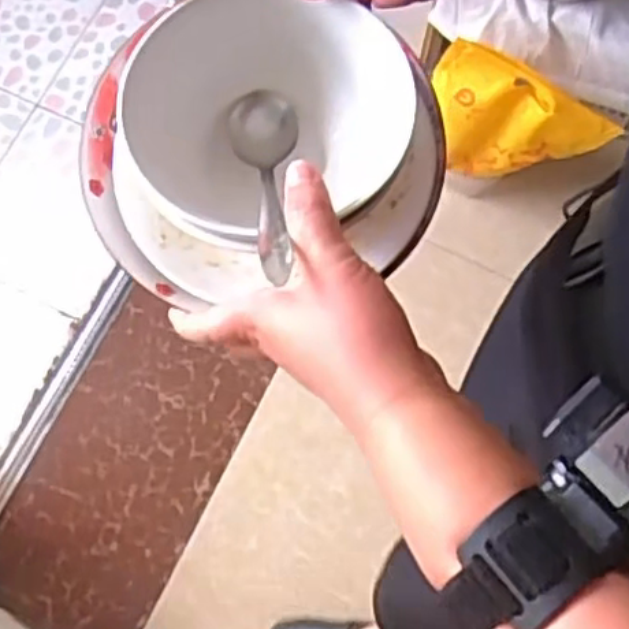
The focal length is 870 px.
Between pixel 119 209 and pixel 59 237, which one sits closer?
pixel 119 209

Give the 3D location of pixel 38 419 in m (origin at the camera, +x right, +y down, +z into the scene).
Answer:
(-0.424, 0.156, 1.359)

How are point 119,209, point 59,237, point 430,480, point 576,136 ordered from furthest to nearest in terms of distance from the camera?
point 59,237 > point 576,136 > point 119,209 > point 430,480

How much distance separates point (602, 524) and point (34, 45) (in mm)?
1509

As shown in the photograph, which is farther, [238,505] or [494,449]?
[238,505]

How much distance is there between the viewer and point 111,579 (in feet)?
4.34

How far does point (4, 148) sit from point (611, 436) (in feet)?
4.60

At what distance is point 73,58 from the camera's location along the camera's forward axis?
1.59 meters

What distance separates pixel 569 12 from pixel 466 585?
993mm

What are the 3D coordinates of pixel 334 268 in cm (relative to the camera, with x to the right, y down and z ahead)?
(0.8, -2.0, 36.5)

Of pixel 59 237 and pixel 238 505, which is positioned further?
pixel 59 237

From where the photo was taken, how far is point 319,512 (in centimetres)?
133.7

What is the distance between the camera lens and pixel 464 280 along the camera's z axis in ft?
4.58

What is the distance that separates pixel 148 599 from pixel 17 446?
300 mm

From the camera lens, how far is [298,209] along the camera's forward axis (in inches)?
14.83

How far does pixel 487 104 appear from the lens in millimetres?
1205

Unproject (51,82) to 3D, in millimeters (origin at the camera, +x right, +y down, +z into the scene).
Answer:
(-490, -431, 1558)

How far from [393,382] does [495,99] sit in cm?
92.8

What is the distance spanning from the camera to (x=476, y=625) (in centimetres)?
32.3

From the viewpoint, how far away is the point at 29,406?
1.44m

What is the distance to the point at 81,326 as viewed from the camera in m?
1.43

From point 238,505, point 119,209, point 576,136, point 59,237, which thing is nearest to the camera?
point 119,209

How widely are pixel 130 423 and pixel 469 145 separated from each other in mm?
657
